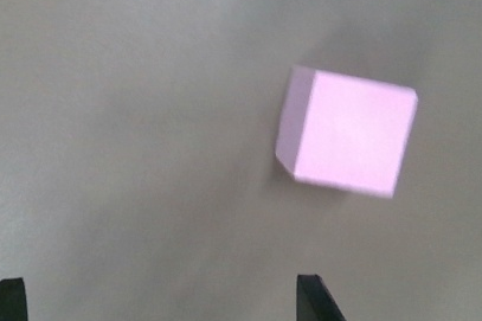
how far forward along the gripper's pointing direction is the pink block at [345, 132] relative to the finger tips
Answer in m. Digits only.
0.100
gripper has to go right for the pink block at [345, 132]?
yes
